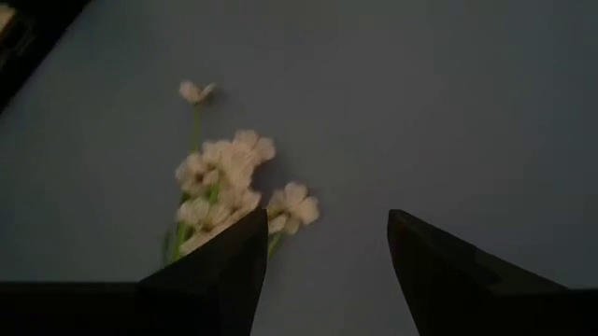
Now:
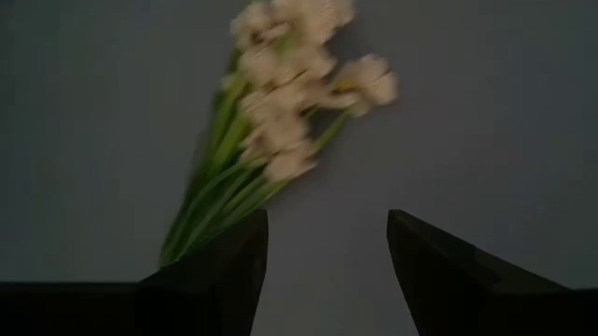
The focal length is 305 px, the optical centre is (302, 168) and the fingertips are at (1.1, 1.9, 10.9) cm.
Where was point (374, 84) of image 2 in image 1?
[299, 206]
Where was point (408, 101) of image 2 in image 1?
[332, 215]
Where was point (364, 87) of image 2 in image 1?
[292, 210]
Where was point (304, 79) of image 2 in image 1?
[235, 216]
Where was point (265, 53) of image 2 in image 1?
[201, 199]
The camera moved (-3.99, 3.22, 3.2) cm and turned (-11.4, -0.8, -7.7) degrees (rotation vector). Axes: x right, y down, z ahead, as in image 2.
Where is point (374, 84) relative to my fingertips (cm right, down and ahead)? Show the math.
Match in image 1: (299, 206)
Lens distortion: small
Without the rotation = (299, 206) rotated by (11.4, 0.8, 7.7) degrees = (302, 145)
Shift in x = 302 - 374 = -72 px
Pixels from centre = 302 - 302 = 0 px
Depth = (focal length * move right - pixels from centre * move ahead) / shift = (305 * (-3.99) - 0 * 3.2) / (-72) = (-1216.95 - 0) / (-72) = -1216.95 / (-72) = 16.9 cm
Right of the camera = (x - centre x) * depth / focal length = (374 - 302) * 16.9 / 305 = 4.0 cm
Down from the camera = (y - centre y) * depth / focal length = (84 - 168) * 16.9 / 305 = -4.7 cm
Offset = (right, down, depth) - fingertips = (4.0, -4.7, 16.9) - (1.1, 1.9, 10.9) = (2.9, -6.6, 6.0) cm
Is that point where the fingertips would close? no
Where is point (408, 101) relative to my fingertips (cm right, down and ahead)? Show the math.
Match in image 1: (332, 215)
Lens distortion: small
Without the rotation = (332, 215) rotated by (11.4, 0.8, 7.7) degrees = (333, 158)
Shift in x = 333 - 408 = -75 px
Pixels from centre = 333 - 302 = 31 px
Depth = (focal length * move right - pixels from centre * move ahead) / shift = (305 * (-3.99) - 31 * 3.2) / (-75) = (-1216.95 - 99.2) / (-75) = -1316.15 / (-75) = 17.5 cm
Right of the camera = (x - centre x) * depth / focal length = (408 - 302) * 17.5 / 305 = 6.1 cm
Down from the camera = (y - centre y) * depth / focal length = (101 - 168) * 17.5 / 305 = -3.8 cm
Offset = (right, down, depth) - fingertips = (6.1, -3.8, 17.5) - (1.1, 1.9, 10.9) = (5.0, -5.7, 6.6) cm
Is that point where the fingertips would close? no
